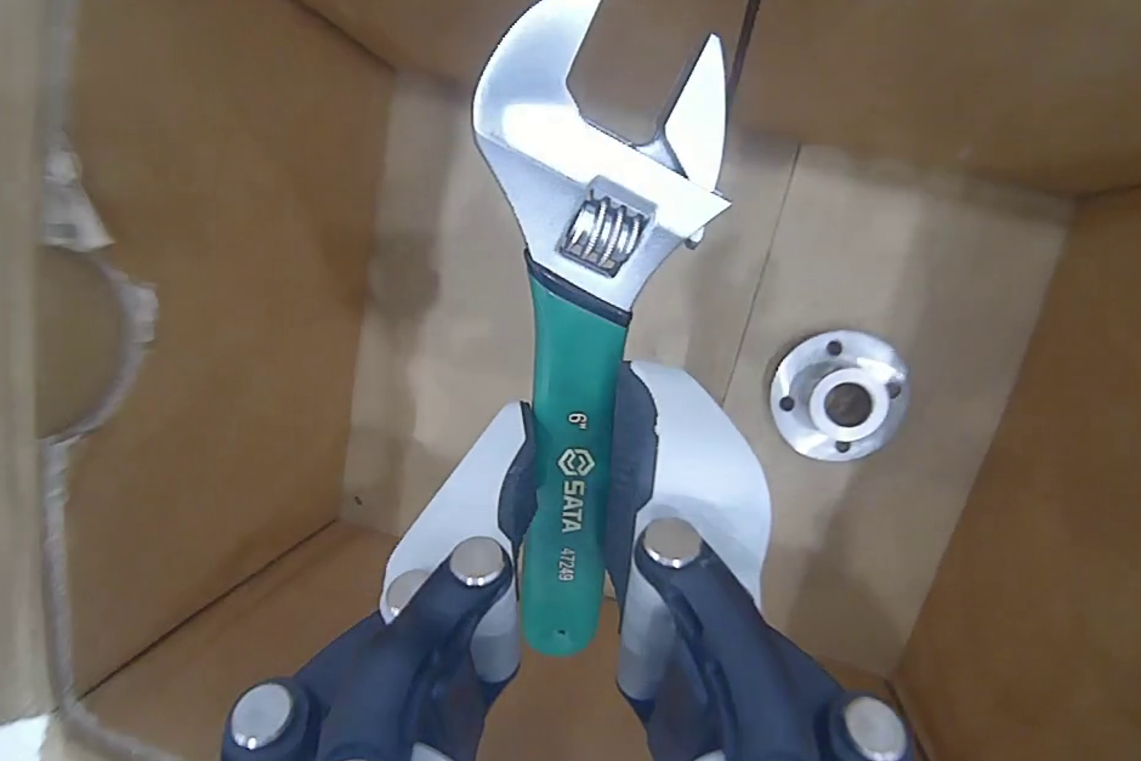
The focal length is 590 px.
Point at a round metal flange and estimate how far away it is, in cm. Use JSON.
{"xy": [844, 387], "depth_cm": 23.2}
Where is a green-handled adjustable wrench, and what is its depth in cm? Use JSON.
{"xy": [601, 209], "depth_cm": 10.7}
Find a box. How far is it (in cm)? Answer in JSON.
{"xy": [181, 307], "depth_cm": 17.4}
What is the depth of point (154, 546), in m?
0.186
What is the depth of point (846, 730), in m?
0.067
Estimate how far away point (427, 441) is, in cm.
28.9
